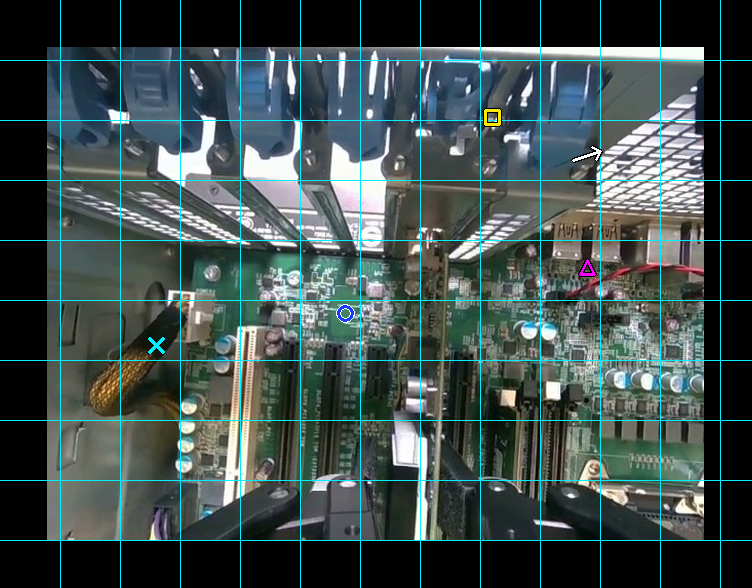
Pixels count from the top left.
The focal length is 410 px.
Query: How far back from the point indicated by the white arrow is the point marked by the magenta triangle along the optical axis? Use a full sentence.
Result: The point marked by the magenta triangle is farther from the camera than the point indicated by the white arrow by 88 millimeters.
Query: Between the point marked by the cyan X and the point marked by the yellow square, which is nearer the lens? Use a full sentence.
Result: Depth-wise, of the point marked by the yellow square and the point marked by the cyan X, the nearer is the point marked by the yellow square.
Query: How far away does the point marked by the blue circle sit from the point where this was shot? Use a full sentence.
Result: From where the picture was taken, the point marked by the blue circle is about 201 millimeters away.
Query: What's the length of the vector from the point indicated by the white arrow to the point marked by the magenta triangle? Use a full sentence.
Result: A string stretched from the point indicated by the white arrow to the point marked by the magenta triangle would measure 101 millimeters.
